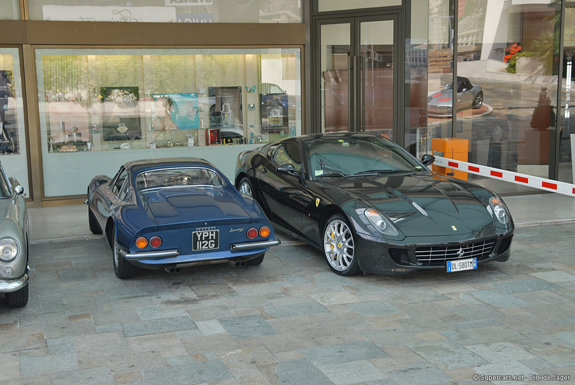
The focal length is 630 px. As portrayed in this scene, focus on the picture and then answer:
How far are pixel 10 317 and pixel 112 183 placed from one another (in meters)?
2.60

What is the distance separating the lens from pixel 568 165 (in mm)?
12523

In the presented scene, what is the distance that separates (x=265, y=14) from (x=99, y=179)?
5845 mm

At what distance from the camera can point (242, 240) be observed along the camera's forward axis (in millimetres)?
6570

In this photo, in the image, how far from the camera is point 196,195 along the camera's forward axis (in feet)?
23.1

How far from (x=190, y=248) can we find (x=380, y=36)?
26.4 feet

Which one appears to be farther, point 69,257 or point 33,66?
point 33,66

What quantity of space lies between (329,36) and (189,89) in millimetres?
3146

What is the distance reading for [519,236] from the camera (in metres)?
8.60

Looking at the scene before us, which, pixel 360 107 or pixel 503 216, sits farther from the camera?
pixel 360 107

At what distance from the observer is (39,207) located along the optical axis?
38.1 feet

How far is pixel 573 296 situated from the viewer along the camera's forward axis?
6.07 meters

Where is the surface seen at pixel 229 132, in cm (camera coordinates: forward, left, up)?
(1292, 119, 123)

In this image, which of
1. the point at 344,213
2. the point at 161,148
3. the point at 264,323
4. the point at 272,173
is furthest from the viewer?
the point at 161,148

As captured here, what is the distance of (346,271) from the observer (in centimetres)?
679

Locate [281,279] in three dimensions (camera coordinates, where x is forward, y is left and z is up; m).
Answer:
(6.83, 0.06, -0.94)

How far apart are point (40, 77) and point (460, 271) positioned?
28.1 feet

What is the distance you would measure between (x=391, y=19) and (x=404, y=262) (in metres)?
7.69

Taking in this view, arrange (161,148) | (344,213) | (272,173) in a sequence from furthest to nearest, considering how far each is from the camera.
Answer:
(161,148)
(272,173)
(344,213)

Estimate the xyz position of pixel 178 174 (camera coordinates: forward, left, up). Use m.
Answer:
(7.54, 1.30, 0.21)

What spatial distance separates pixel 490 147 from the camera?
1245 cm

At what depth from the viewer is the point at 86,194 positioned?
470 inches

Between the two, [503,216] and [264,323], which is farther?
[503,216]
